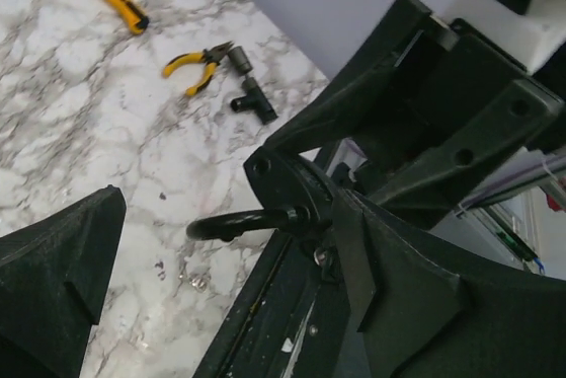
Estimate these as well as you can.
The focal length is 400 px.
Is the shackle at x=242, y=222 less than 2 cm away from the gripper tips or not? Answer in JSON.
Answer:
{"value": false}
